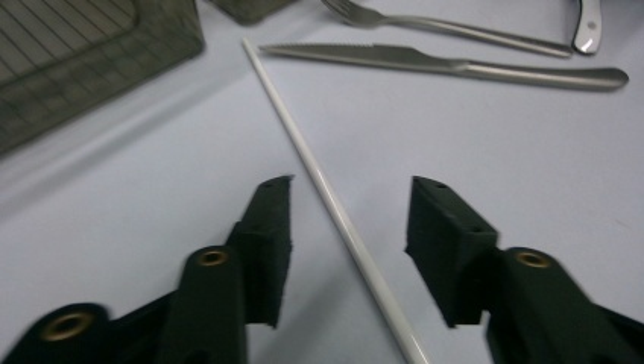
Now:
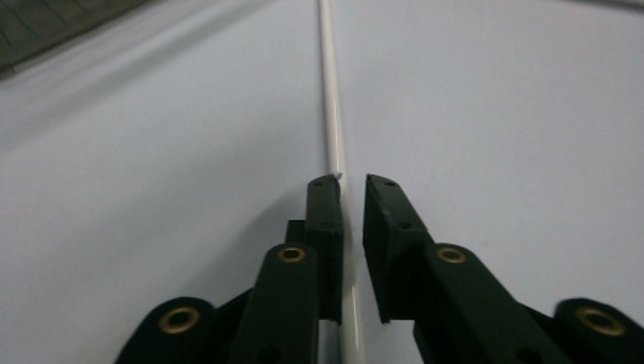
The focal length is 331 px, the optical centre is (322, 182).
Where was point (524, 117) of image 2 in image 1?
hidden
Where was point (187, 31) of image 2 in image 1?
[121, 134]
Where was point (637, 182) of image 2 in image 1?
hidden
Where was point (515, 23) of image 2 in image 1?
[422, 109]
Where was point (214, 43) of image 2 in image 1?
[145, 143]
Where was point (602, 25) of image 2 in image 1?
[501, 107]
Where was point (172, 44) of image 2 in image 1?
[106, 147]
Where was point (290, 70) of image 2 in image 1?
[211, 165]
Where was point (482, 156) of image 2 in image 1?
[384, 239]
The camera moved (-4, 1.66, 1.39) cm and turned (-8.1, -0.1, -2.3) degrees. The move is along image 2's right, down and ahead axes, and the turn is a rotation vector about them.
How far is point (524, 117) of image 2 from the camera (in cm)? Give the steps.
Same point in image 1: hidden, so can't triangulate
Depth by eye ~ 15.0 cm
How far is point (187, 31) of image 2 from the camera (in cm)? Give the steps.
Same point in image 1: (121, 134)
Lens distortion: small
Without the rotation = (121, 134) rotated by (8.1, 0.1, 2.3) degrees = (118, 77)
Shift in x = 118 - 187 = -69 px
Pixels from centre = 118 - 322 = -204 px
Depth = (focal length * move right - pixels from centre * move ahead) / shift = (331 * (-4) - (-204) * 1.39) / (-69) = (-1324 - (-283.56)) / (-69) = -1040.44 / (-69) = 15.1 cm
